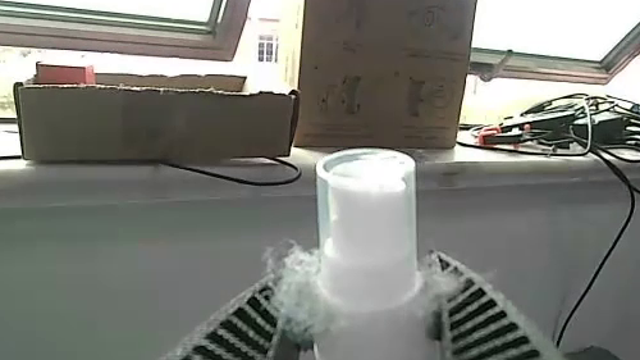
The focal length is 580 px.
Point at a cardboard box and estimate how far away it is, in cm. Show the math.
Location: (184, 119)
Edge pixels: (18, 117), (293, 121)
Span in pixels = √((293 - 18)² + (121 - 117)²) = 275 px
True span ≈ 18.5 cm
Distance = focal length · true span / span in pixels = 580 · 18.5 / 275 = 39.0 cm
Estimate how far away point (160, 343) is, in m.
0.480
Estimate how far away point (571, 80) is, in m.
1.403
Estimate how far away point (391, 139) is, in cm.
57.7
